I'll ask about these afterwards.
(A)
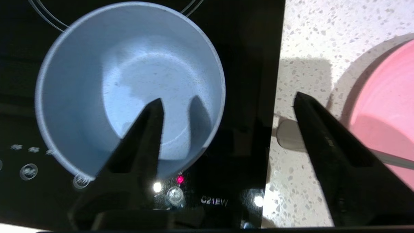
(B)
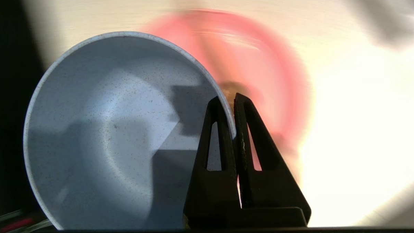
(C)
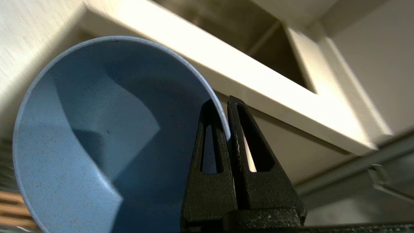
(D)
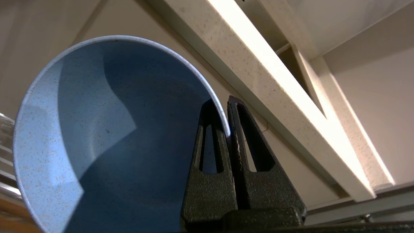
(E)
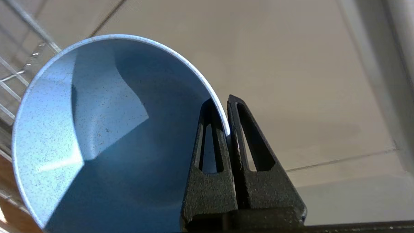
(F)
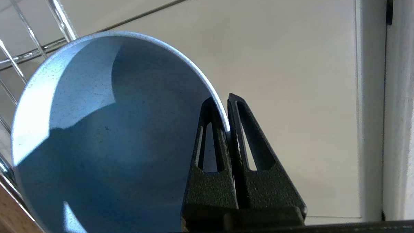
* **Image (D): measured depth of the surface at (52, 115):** 14.7 centimeters.
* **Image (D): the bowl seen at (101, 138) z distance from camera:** 16.7 centimeters.
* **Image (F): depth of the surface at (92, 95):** 16.1 centimeters.
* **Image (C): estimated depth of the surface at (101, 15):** 34.5 centimeters.
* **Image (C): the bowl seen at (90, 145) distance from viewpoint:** 16.2 centimeters.
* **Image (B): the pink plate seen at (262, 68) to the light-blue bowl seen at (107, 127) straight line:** 19.7 centimeters.
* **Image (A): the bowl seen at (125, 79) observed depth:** 19.0 centimeters.
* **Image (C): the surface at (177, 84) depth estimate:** 14.8 centimeters.
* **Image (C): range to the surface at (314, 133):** 52.3 centimeters.
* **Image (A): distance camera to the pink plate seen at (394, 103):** 18.3 centimeters.
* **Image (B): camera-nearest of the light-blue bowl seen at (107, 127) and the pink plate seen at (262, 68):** The light-blue bowl.
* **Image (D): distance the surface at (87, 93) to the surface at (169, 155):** 7.2 centimeters.
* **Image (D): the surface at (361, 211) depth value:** 54.5 centimeters.
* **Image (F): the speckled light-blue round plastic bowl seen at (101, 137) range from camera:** 17.1 centimeters.
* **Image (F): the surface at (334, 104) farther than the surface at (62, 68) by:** 10.0 centimeters.
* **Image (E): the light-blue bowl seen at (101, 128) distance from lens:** 17.0 centimeters.
